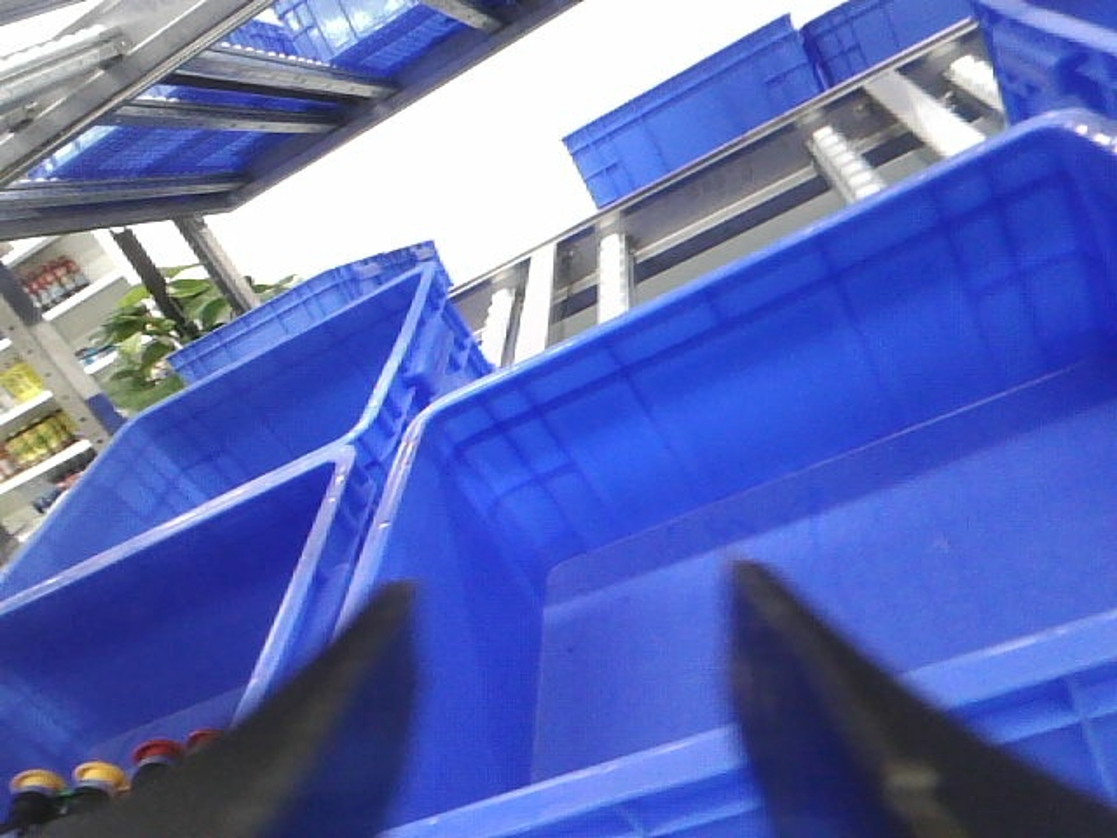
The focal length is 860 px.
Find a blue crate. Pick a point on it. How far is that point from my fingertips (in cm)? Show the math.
Where the fingertips would meet: pixel (575, 635), depth ≈ 11.7 cm
Blue crate: pixel (761, 74), depth ≈ 145.6 cm
Ahead = object depth − fingertip depth = 145.6 − 11.7 = 133.9 cm
Right of the fingertips ≈ 34.8 cm
Down from the fingertips ≈ -57.9 cm
Straight-line distance = √(ahead² + right² + down²) = √(133.9² + 34.8² + (-57.9)²) = 150.0 cm
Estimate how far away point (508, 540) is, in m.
0.606
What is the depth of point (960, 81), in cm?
100.4
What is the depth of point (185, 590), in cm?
67.8
